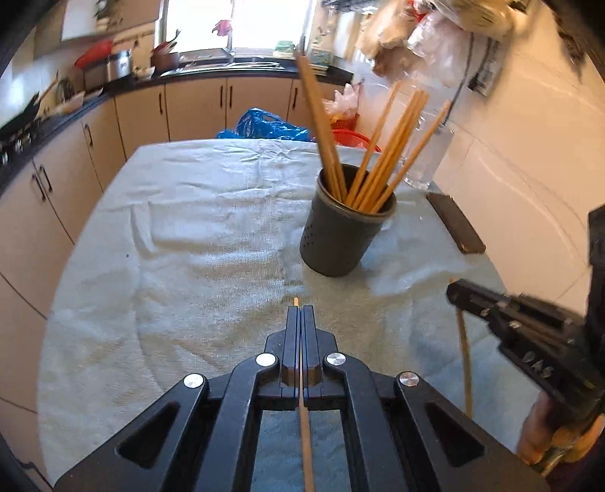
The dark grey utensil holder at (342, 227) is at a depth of 20.6 centimetres.
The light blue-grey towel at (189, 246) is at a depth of 25.5 centimetres.
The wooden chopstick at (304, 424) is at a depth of 15.6 centimetres.
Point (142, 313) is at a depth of 19.0 centimetres.
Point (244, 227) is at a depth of 29.0 centimetres.
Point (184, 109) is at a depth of 103.2 centimetres.
